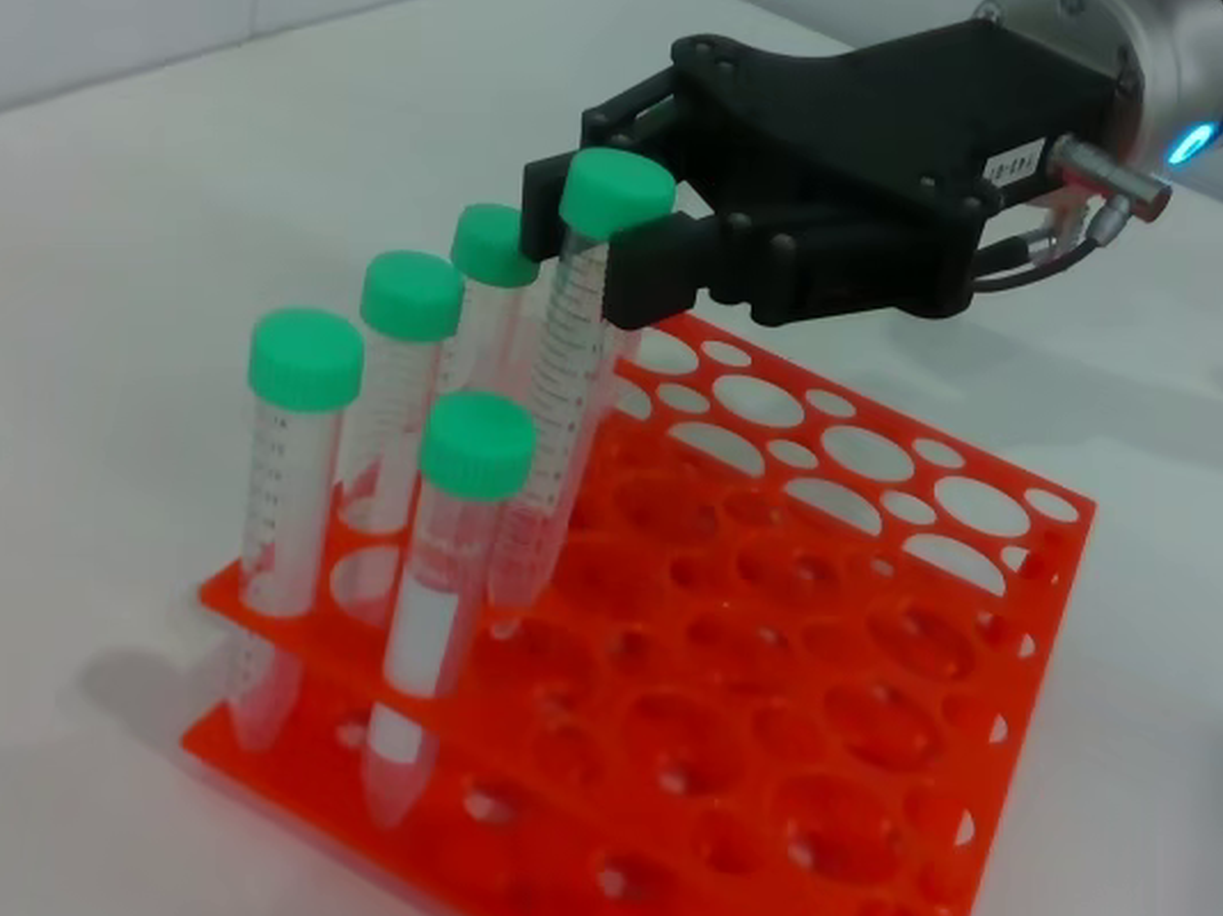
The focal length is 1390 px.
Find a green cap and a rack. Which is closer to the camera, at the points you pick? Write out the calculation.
Green cap: pixel (617, 191), depth ~ 27.3 cm
Rack: pixel (1050, 523), depth ~ 40.3 cm
Depths: 27.3 < 40.3
Answer: green cap
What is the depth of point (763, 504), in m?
0.375
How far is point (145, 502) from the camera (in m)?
0.384
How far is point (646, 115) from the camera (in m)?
0.310
